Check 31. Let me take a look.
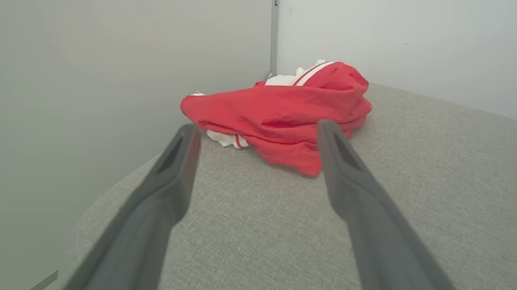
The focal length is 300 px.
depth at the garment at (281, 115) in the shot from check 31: 31.2 centimeters
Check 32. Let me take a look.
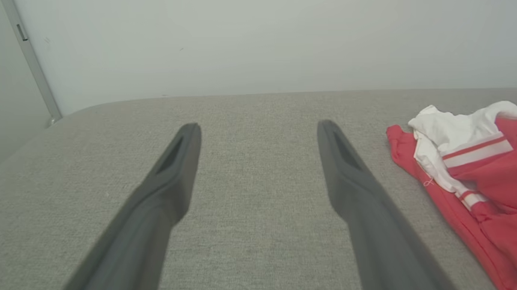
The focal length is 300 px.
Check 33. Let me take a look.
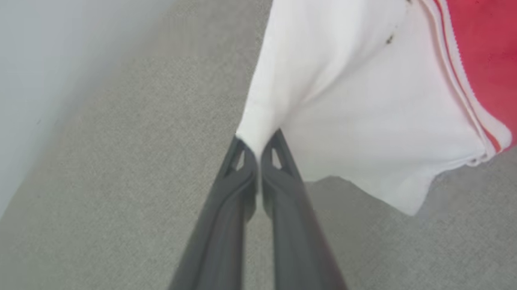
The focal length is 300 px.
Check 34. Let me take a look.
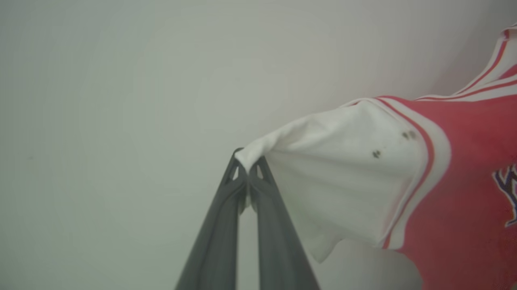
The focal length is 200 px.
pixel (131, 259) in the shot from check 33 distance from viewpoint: 30.1 centimeters
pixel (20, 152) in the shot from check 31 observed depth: 41.8 centimeters
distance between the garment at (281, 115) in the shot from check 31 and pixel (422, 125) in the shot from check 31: 20.8 centimeters
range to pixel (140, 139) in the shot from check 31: 57.6 centimeters
